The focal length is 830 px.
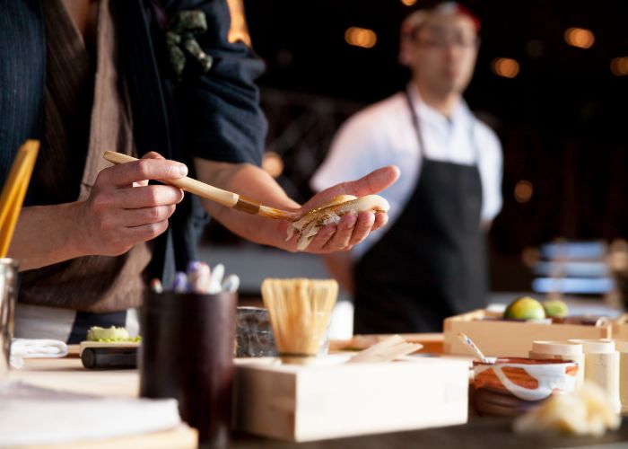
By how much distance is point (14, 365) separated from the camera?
108 centimetres

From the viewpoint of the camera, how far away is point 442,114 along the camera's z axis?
3.18 meters

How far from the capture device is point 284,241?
1.51 m

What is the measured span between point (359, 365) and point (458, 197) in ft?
7.71

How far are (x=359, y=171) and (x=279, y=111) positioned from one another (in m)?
5.02

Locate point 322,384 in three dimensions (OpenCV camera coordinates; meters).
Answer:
(0.01, 0.15, 0.78)

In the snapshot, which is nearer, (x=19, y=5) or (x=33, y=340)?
(x=33, y=340)

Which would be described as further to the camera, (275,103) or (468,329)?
(275,103)

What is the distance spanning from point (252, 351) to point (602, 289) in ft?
20.3

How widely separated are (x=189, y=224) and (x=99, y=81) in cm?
35

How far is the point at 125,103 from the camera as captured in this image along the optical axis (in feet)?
5.40

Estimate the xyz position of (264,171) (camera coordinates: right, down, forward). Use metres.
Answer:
(-0.10, -0.11, 1.69)

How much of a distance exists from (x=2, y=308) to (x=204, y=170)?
3.15 ft

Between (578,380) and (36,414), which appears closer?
(36,414)

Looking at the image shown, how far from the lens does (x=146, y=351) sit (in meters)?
0.76

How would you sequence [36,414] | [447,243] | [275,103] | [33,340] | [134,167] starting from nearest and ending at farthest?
[36,414]
[134,167]
[33,340]
[447,243]
[275,103]

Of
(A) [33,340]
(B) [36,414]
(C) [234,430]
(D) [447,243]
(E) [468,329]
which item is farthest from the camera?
(D) [447,243]

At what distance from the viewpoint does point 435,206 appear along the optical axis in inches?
120

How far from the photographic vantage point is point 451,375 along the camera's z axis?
900mm

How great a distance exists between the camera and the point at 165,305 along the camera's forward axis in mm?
761

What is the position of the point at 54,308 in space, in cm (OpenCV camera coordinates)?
(-48, 16, 154)

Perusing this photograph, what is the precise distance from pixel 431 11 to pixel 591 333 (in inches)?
83.8

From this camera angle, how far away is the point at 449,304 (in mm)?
2902
